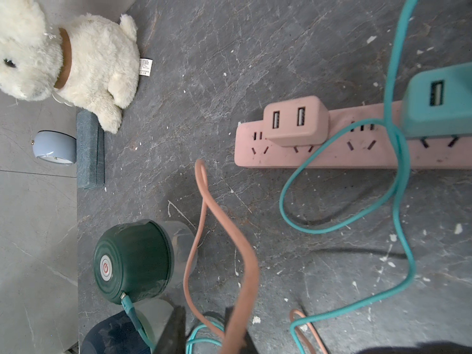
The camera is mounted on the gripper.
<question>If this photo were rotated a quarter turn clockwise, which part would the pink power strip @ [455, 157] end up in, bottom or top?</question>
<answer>Bottom</answer>
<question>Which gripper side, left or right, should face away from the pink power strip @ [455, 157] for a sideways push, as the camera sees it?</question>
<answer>Left</answer>
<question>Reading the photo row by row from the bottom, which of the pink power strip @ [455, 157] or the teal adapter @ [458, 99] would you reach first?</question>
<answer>The pink power strip</answer>
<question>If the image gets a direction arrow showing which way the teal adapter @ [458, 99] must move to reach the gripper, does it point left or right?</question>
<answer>Left</answer>
